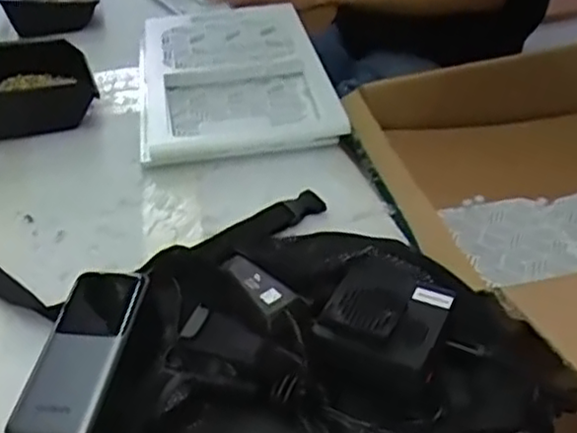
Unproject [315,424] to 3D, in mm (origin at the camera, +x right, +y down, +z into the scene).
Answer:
(16, 123, 409)

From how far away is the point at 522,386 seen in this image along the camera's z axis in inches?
17.45

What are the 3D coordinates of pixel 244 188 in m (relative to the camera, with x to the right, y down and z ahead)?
(-0.044, -0.027, 0.682)

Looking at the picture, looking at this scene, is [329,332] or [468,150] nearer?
[329,332]

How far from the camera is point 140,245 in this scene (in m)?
0.615

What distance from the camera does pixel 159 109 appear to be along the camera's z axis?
0.757 m

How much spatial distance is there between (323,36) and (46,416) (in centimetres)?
119.8

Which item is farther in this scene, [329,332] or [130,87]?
[130,87]

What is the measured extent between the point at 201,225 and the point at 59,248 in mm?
126

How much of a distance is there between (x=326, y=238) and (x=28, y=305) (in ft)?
0.801

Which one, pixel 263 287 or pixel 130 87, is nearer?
pixel 263 287

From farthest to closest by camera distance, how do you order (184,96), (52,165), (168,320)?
(184,96)
(52,165)
(168,320)

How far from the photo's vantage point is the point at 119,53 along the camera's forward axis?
1058 mm

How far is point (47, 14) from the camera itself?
1061 millimetres

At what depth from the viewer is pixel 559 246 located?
75.7 centimetres

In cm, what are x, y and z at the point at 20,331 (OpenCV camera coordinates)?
(-20.3, 8.7, 52.1)

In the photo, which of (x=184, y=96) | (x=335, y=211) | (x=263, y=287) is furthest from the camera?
(x=184, y=96)

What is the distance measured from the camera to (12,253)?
59.6 centimetres

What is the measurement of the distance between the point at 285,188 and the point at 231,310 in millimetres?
214

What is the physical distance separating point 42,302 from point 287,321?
0.758ft

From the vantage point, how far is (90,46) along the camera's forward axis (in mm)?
1065

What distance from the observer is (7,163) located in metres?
0.726

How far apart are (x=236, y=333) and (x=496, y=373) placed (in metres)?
0.171
